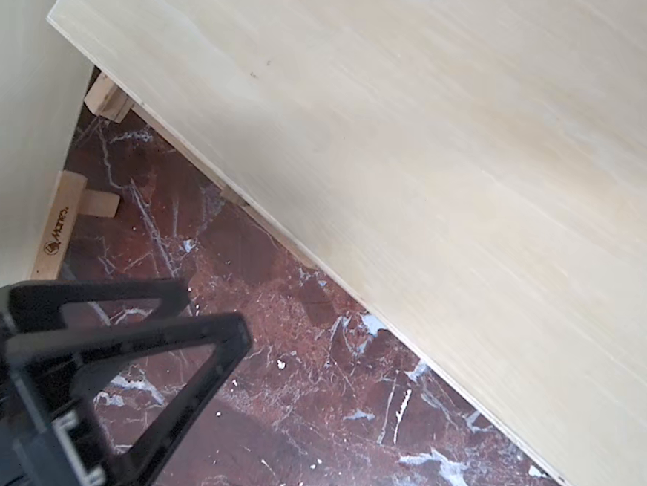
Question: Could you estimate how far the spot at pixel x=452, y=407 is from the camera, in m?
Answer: 0.287 meters

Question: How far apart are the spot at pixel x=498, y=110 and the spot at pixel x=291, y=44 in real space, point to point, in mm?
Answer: 120 millimeters

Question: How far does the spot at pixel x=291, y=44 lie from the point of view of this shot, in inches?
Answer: 11.1 inches

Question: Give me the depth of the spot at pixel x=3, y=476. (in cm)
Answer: 16.8 centimeters

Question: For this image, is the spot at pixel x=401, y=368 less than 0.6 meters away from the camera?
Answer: yes

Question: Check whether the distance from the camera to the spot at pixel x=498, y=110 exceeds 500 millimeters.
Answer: no

